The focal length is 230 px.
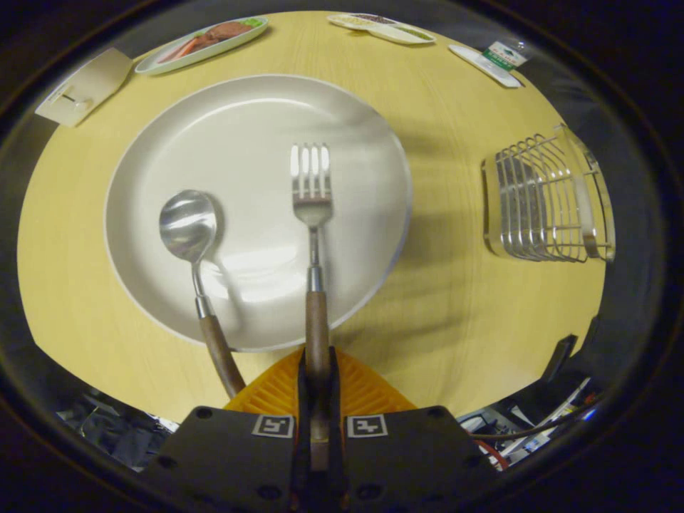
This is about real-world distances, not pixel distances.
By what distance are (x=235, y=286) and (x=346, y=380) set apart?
0.105m

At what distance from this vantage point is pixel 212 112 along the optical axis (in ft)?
0.472

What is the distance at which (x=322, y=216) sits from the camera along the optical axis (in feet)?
0.504

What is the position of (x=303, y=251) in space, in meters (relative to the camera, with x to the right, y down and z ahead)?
(-0.026, -0.004, 0.159)

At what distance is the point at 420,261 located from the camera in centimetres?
17.2

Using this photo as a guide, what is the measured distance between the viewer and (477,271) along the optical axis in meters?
0.178

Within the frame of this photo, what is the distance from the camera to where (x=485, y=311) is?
176 millimetres

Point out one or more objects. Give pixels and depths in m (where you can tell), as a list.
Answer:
- wire cutlery holder (544, 203)
- white packet (504, 55)
- white plate (262, 114): 0.156 m
- fork (312, 206): 0.154 m
- pale card (84, 87)
- spoon (189, 228): 0.140 m

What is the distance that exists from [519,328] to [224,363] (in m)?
0.267

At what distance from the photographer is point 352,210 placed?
0.528 ft

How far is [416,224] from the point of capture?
0.174 m

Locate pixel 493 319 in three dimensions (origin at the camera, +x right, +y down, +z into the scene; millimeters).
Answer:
(143, 65, 177)

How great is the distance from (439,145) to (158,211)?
0.842ft

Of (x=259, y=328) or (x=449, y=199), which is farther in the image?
(x=449, y=199)

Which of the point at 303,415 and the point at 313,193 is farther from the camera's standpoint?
the point at 313,193

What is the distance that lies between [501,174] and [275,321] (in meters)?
0.226

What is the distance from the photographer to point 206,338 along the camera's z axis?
0.109 metres
